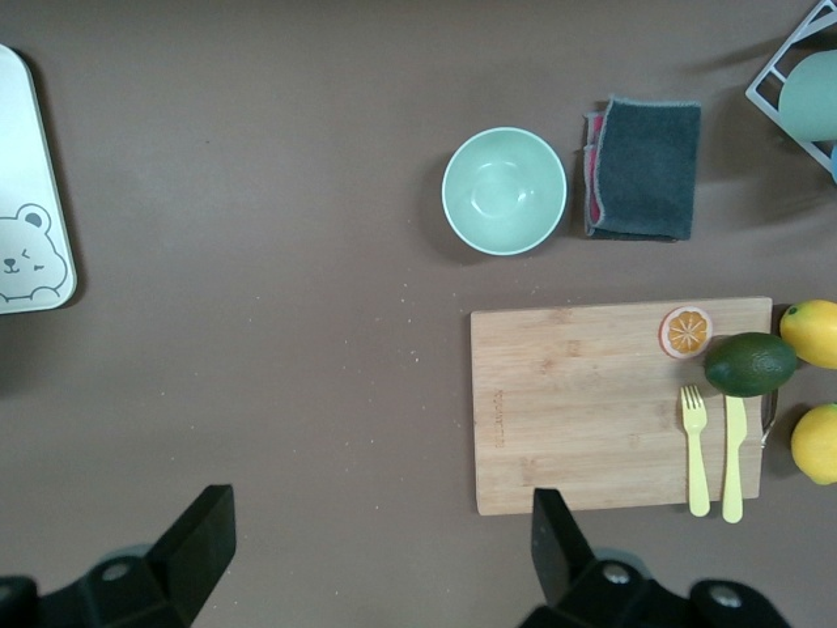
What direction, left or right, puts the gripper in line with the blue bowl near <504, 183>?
right
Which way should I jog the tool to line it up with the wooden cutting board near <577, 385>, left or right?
right
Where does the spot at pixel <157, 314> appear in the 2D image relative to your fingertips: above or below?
above
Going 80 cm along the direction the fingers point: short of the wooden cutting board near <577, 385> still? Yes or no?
no
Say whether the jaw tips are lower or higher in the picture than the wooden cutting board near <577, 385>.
lower
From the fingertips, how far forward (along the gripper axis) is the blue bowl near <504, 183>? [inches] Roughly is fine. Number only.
15
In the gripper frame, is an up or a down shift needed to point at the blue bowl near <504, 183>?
up
